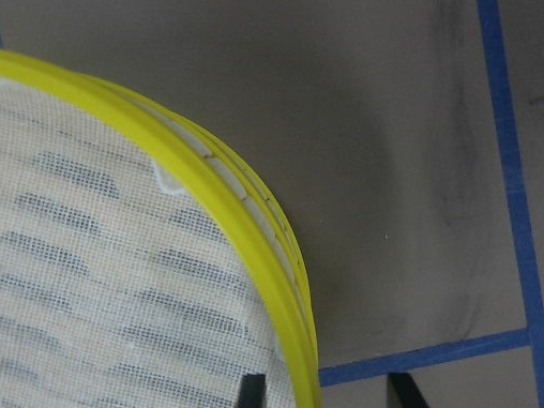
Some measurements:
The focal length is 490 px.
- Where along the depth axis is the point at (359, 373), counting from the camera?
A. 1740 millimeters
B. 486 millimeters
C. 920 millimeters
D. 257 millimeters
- D
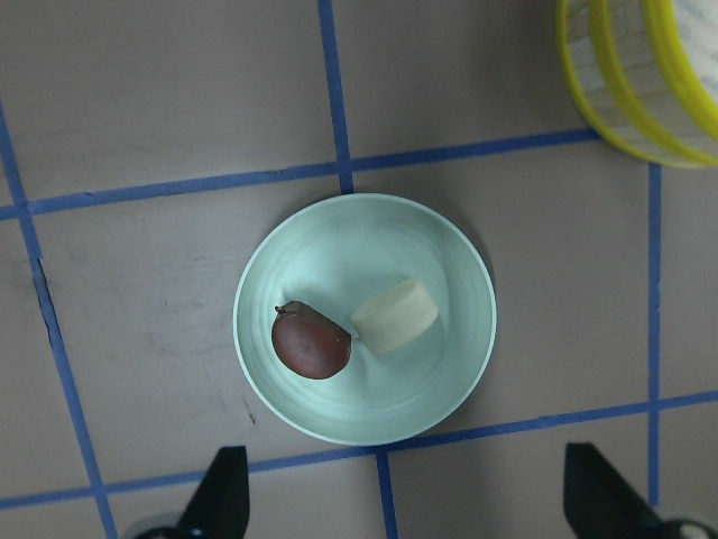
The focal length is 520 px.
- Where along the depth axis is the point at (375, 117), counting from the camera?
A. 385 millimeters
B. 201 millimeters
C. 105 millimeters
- A
